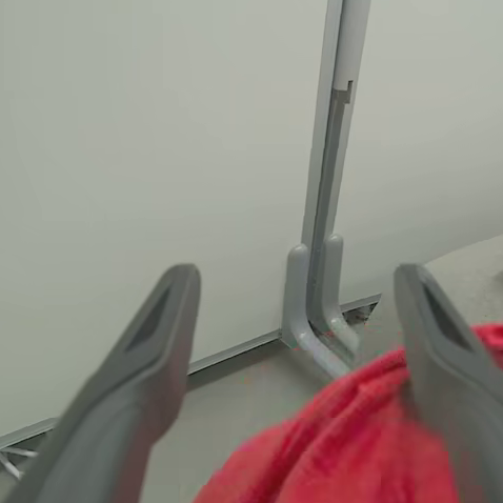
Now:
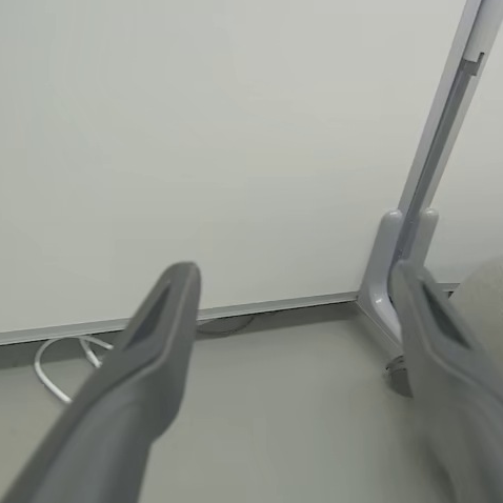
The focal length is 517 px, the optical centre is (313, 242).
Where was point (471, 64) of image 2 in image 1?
[342, 93]
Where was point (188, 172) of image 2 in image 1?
[72, 260]
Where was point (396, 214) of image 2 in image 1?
[301, 248]
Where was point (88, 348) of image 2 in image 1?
[7, 460]
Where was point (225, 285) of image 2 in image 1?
hidden
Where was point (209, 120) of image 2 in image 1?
[83, 204]
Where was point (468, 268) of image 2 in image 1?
[384, 279]
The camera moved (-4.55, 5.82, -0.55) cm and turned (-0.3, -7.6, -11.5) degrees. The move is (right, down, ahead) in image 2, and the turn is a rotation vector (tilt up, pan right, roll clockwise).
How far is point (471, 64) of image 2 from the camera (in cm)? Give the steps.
Same point in image 1: (342, 93)
Lens distortion: small
With the camera's turn undone = (342, 93) rotated by (0.3, 7.6, 11.5) degrees = (442, 103)
Shift in y = 103 − 64 = 39 px
Pixels from centre = 103 − 242 = -139 px
Depth = (focal length × move down − pixels from centre × move ahead) / shift = (517 × 5.82 − (-139) × (-0.55)) / 39 = (3008.94 − 76.45) / 39 = 2932.49 / 39 = 75.2 cm
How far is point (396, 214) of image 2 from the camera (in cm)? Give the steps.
Same point in image 1: (301, 248)
Lens distortion: small
With the camera's turn undone = (301, 248) rotated by (0.3, 7.6, 11.5) degrees = (369, 250)
Shift in y = 250 − 214 = 36 px
Pixels from centre = 250 − 242 = 8 px
Depth = (focal length × move down − pixels from centre × move ahead) / shift = (517 × 5.82 − 8 × (-0.55)) / 36 = (3008.94 − (-4.4)) / 36 = 3013.34 / 36 = 83.7 cm
